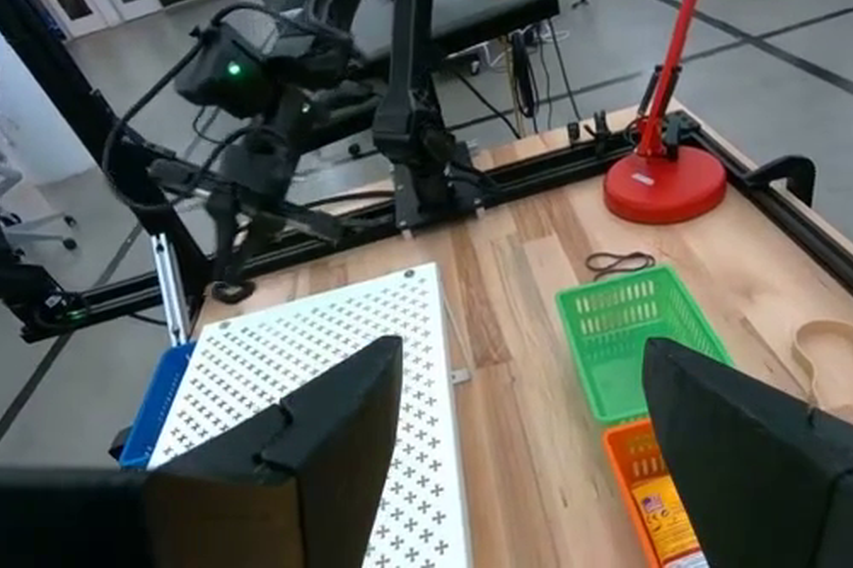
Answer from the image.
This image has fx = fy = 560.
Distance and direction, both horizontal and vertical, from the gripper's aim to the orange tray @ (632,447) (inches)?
right: 4.2; down: 8.4
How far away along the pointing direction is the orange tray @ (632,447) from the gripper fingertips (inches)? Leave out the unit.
9.4
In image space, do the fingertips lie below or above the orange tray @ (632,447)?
above
